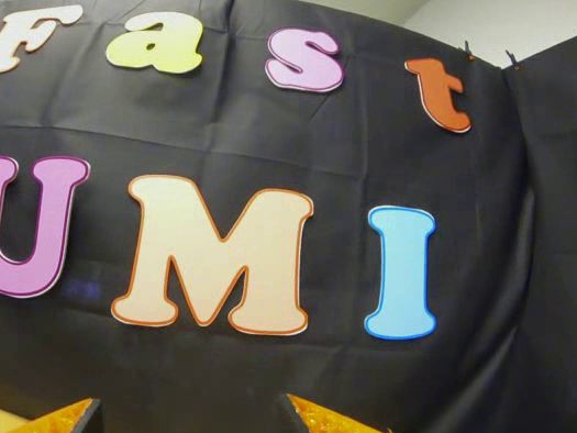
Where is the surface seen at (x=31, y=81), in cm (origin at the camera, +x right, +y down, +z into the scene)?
(-54.8, -37.2, 59.7)

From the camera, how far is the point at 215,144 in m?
0.671

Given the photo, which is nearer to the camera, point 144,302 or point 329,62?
point 144,302

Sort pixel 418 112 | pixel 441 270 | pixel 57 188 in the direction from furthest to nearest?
pixel 418 112 > pixel 441 270 > pixel 57 188

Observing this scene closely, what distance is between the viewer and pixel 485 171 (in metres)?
0.826

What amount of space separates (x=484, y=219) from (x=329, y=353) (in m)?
0.522

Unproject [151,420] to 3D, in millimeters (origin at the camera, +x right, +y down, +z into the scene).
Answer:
(-221, 411, 498)

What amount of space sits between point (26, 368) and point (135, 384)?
21.2 centimetres

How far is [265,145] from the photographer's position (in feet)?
2.303

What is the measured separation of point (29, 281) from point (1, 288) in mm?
63

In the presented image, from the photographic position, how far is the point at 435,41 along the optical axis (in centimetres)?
94.8

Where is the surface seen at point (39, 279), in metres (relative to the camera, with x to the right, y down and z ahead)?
(-0.413, 0.117, 0.481)

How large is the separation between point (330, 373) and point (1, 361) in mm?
622

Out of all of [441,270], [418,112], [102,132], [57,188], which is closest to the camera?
[57,188]

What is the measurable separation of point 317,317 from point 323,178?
30.4 centimetres

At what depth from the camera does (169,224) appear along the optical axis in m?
0.590

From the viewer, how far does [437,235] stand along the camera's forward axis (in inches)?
29.06

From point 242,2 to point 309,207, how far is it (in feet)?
2.232

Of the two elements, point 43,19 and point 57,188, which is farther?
point 43,19

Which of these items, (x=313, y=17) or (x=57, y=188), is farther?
(x=313, y=17)

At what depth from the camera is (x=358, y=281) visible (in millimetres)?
666

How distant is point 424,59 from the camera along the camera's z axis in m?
0.899

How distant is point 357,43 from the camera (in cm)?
85.7
